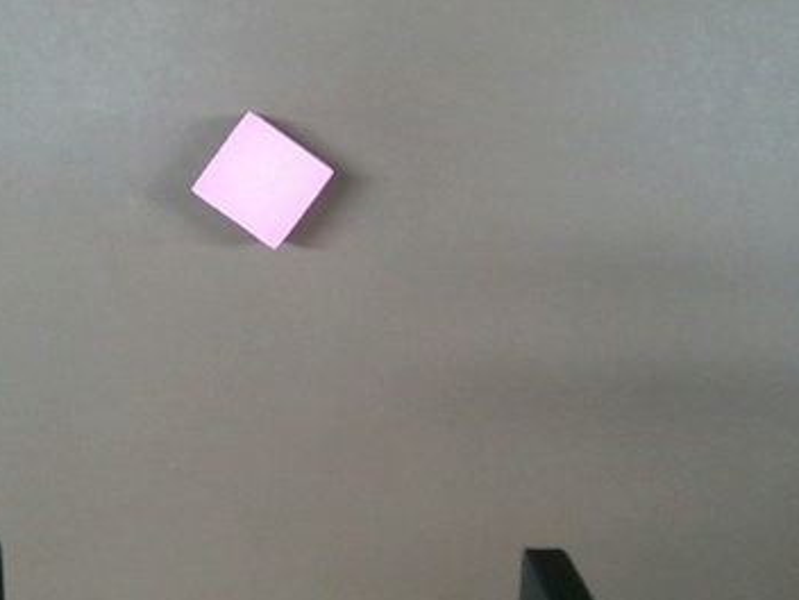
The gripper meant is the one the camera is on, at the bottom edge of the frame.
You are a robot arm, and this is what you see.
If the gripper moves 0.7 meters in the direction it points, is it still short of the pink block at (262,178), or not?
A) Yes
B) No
B) No
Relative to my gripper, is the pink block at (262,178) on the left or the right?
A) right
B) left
B) left
